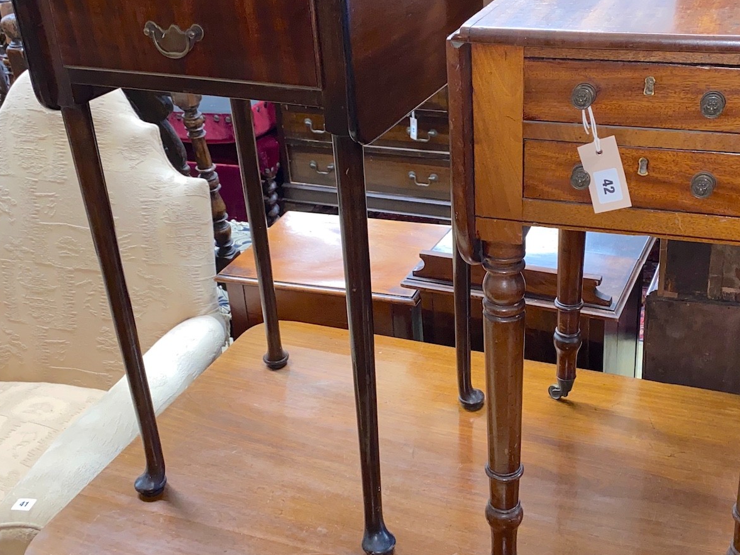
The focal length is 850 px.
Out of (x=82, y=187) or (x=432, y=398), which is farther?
(x=432, y=398)

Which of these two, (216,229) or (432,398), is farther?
(216,229)

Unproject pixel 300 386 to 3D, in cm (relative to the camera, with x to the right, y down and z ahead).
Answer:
(-11, 18, 141)

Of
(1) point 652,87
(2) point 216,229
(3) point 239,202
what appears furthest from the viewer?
(3) point 239,202

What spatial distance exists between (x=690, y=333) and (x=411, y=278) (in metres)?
0.51

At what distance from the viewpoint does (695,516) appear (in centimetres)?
106

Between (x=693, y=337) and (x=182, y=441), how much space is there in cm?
82

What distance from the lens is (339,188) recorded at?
2.93ft

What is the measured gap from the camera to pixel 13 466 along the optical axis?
4.97ft

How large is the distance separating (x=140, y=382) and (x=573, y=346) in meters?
0.63

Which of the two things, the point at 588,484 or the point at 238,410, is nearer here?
the point at 588,484

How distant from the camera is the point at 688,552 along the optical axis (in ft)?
3.30

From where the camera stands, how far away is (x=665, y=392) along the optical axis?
1.28 m

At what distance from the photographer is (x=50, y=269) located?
1654 millimetres

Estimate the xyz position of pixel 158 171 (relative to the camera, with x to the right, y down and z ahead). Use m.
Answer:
(-0.36, -0.18, 1.52)

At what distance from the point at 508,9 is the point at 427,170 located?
5.57 ft

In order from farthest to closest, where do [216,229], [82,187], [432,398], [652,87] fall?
[216,229] → [432,398] → [82,187] → [652,87]

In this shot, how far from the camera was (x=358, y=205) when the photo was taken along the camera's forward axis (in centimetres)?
90

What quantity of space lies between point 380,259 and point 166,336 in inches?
16.9

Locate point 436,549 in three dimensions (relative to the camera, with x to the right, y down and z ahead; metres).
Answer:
(0.08, 0.34, 1.06)

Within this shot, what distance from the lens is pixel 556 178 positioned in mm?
783

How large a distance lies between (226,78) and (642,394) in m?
0.79

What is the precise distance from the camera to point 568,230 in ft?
3.79
